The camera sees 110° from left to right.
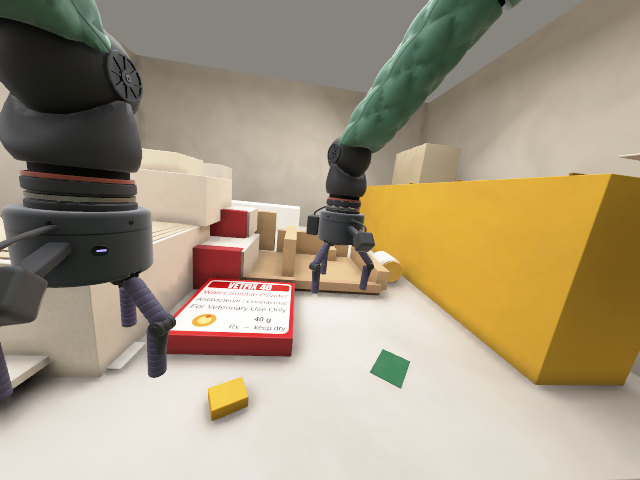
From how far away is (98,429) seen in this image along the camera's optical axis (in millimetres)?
342

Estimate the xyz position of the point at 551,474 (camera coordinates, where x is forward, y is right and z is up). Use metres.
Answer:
(0.347, 0.358, -0.362)

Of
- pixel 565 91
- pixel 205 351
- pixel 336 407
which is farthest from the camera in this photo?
pixel 565 91

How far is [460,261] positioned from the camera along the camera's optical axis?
789 mm

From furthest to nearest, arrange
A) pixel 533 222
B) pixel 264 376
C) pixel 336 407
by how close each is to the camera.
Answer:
pixel 533 222 → pixel 264 376 → pixel 336 407

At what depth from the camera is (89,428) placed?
34.2 cm

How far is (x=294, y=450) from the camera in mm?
342

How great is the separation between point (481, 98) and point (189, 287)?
2804 mm

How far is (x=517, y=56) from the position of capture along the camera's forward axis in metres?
1.778

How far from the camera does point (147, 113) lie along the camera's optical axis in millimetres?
2708

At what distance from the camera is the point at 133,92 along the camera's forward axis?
0.566 ft

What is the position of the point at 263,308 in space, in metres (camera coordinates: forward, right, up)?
(0.635, -0.160, -0.194)

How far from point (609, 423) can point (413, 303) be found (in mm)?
497

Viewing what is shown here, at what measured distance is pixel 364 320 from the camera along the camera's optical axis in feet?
2.372

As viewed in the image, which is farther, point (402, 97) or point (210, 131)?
point (210, 131)

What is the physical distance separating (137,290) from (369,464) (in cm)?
39.8

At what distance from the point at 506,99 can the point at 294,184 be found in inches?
89.37

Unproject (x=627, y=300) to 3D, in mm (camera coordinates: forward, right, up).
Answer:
(497, 681, -134)

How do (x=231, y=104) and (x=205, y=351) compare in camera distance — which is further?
(x=231, y=104)

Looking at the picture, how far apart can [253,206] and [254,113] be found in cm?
154.8

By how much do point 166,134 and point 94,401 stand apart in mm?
3243

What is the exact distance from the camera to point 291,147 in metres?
2.948

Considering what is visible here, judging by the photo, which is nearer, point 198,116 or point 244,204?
point 244,204
